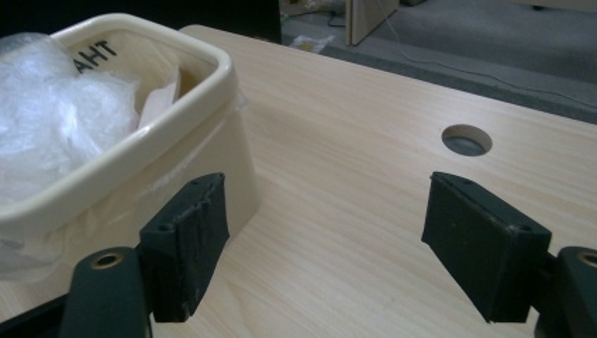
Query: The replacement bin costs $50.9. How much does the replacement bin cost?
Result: The replacement bin costs $50.9.
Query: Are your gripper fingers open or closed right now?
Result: They are open.
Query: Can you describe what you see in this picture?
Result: A cream-coloured bin holding crumpled clear plastic stands on a light wood-grain table with a round hole in it, with two dark gripper fingers in the foreground and a grey floor behind.
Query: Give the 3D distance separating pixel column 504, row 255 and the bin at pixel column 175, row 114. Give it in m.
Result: 0.158 metres
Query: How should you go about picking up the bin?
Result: Grip it firmly by the rim and keep it upright so the contents don't spill out.
